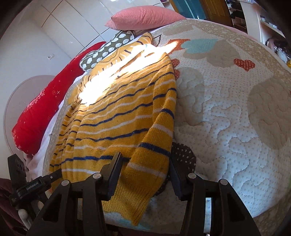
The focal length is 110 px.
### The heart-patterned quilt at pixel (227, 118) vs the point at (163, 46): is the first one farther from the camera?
no

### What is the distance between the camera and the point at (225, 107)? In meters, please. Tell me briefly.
Looking through the camera, the point at (225, 107) is about 0.103m away.

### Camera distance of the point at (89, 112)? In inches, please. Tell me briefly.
The camera is separated from the point at (89, 112) by 9.9in.

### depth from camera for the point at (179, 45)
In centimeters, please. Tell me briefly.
In this image, the depth of the point at (179, 45) is roughly 22.3cm.

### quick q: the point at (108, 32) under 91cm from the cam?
no

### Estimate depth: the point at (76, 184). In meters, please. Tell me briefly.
In camera coordinates, the point at (76, 184) has a depth of 0.065m.

